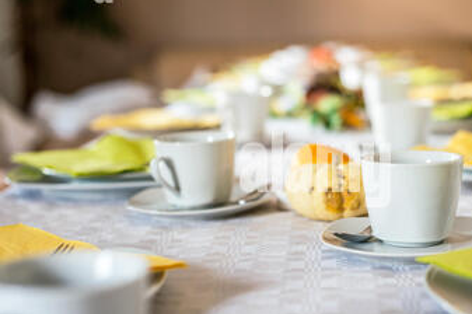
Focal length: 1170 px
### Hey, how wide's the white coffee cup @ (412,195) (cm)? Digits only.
8.6

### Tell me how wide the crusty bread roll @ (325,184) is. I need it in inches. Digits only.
3.3

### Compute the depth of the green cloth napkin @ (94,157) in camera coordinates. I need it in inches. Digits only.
51.9

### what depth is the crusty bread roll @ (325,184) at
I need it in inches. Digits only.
42.8

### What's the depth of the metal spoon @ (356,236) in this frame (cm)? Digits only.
97.3

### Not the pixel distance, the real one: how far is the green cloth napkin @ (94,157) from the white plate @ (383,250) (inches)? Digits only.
19.0

